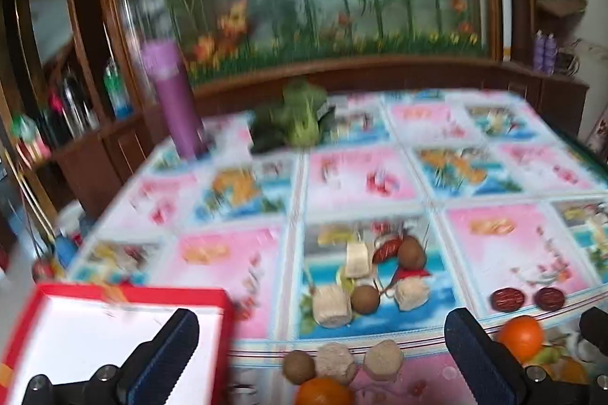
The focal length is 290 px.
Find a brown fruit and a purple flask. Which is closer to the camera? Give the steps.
Brown fruit: pixel (364, 298), depth ≈ 19.8 cm
Purple flask: pixel (162, 57), depth ≈ 35.5 cm
Comparison: 19.8 < 35.5
Answer: brown fruit
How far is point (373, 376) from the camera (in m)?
0.163
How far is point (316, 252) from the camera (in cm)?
26.2
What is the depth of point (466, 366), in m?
0.084
